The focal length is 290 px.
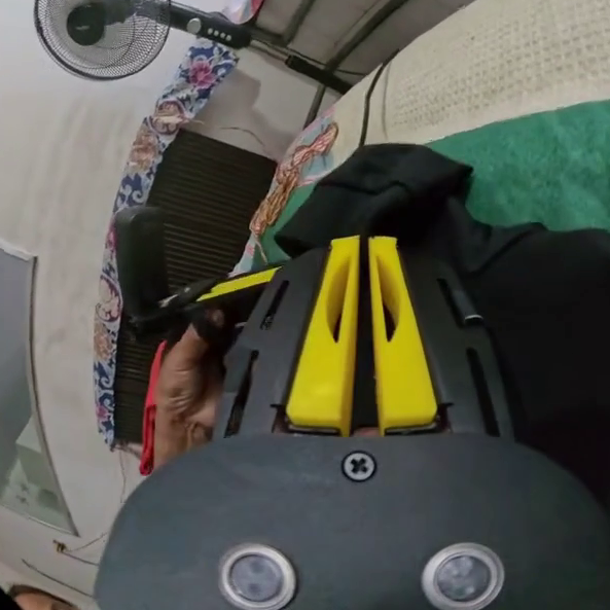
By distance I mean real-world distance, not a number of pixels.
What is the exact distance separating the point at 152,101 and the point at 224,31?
49.8cm

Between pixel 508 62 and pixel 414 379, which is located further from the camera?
pixel 508 62

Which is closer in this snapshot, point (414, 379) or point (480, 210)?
point (414, 379)

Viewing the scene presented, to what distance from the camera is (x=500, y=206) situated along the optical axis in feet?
0.463

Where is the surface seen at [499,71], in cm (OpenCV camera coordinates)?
(15.6, -19.1, 14.9)

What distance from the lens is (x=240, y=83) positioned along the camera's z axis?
0.994 m

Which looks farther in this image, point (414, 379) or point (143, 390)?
point (143, 390)

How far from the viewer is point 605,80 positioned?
2.78 inches

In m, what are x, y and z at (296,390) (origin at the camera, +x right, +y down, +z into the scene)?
(-0.002, 0.021, 0.072)

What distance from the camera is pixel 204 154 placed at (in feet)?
3.140

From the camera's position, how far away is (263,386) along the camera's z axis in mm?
74

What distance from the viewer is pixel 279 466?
2.10 inches

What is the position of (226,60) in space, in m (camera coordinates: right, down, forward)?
(-0.371, -0.935, 0.880)

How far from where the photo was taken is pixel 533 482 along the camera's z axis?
39 millimetres

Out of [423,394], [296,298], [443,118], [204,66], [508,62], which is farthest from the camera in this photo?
[204,66]

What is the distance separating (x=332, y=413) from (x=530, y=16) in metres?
0.327

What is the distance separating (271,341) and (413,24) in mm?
1085

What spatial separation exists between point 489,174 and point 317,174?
0.408 metres

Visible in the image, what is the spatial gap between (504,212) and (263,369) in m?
0.160

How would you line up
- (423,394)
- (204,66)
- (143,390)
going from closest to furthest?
(423,394) < (204,66) < (143,390)

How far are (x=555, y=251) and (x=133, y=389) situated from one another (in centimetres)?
143.0

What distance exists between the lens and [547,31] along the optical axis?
0.100 metres

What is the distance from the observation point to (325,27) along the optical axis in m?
0.742
